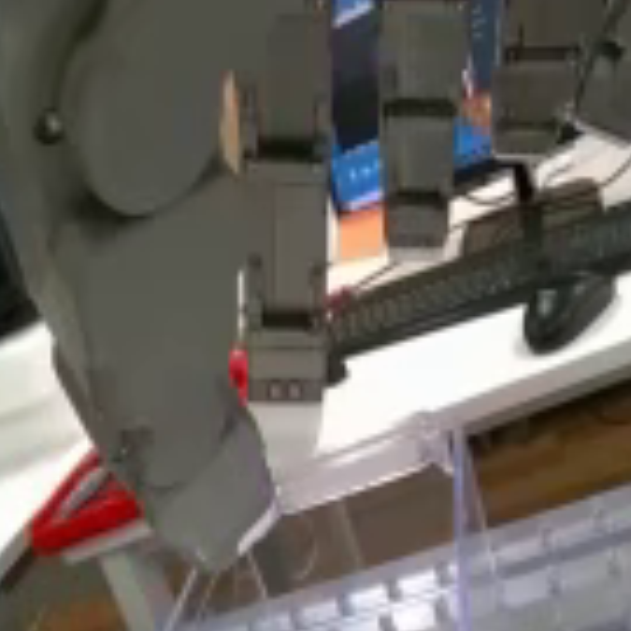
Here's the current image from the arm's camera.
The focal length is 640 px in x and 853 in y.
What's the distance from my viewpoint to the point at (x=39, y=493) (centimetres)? The depth is 77.6 cm.
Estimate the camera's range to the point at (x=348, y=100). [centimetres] Roughly 96.5 cm from the viewpoint.
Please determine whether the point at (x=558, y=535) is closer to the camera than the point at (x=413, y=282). yes
